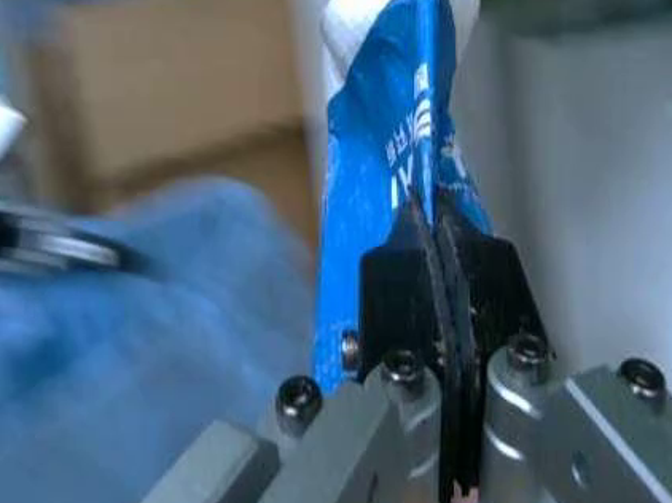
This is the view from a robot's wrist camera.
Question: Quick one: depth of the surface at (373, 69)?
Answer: The surface at (373, 69) sits about 15.5 centimeters away.

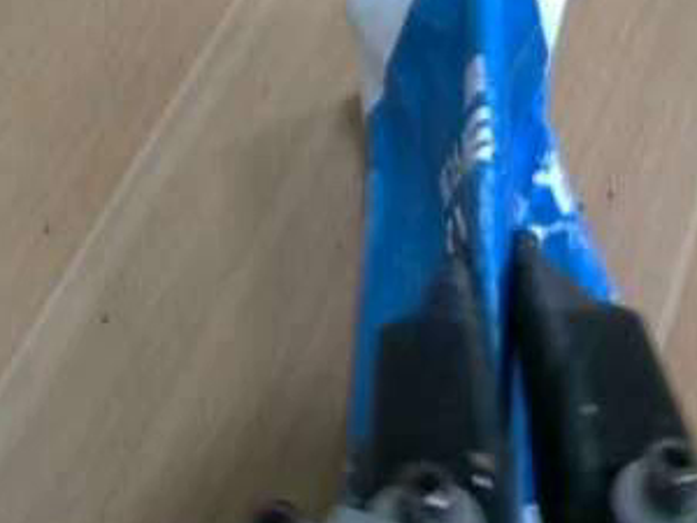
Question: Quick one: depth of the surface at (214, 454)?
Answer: The surface at (214, 454) sits about 19.0 centimeters away.

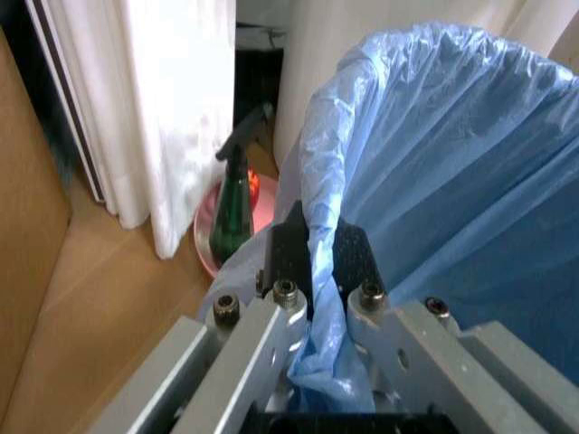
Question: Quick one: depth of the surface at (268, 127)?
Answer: The surface at (268, 127) sits about 74.6 centimeters away.

